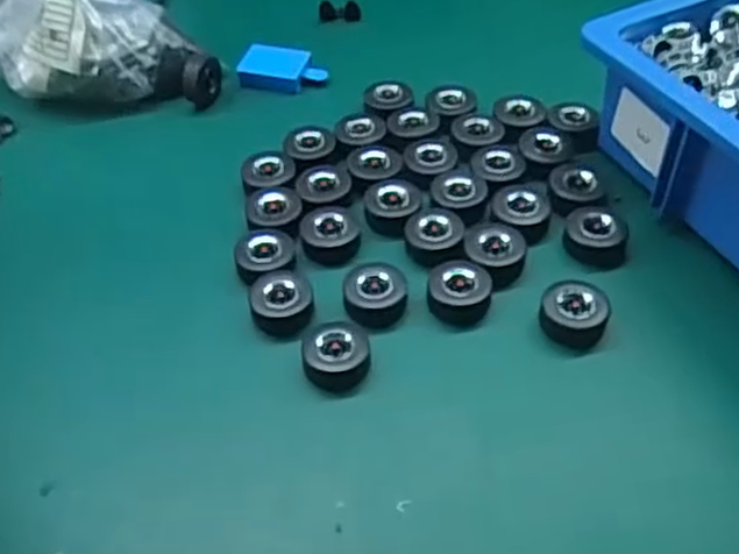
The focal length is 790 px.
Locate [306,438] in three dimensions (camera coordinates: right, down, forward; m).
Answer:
(-0.034, 0.087, 0.426)

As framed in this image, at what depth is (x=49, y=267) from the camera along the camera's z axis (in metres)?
0.53

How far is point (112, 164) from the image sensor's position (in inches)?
22.93

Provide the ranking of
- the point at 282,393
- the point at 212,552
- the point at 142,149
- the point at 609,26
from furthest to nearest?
the point at 142,149 > the point at 609,26 > the point at 282,393 > the point at 212,552

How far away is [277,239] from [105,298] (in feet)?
0.42

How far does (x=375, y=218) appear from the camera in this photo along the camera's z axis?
509 mm

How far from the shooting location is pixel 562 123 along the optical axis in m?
0.56

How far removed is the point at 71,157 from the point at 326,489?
33.2 cm

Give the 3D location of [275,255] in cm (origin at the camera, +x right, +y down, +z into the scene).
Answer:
(-5.8, -1.3, 48.8)

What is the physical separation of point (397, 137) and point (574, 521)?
0.28 m

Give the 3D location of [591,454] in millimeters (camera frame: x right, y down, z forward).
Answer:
(116, 93, 419)

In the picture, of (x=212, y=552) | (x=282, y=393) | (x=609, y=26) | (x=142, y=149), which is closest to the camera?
(x=212, y=552)

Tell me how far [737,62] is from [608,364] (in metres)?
0.20

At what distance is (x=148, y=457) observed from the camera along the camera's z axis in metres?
0.42

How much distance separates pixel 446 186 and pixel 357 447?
191mm

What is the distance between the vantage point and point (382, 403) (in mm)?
433

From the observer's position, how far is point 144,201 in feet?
1.86

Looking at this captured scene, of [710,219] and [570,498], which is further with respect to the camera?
[710,219]

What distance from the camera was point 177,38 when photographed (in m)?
0.61

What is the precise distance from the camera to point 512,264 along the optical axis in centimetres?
48.1

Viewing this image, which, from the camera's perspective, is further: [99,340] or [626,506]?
[99,340]

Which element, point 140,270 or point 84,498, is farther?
point 140,270

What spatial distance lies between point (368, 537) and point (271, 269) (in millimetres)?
172
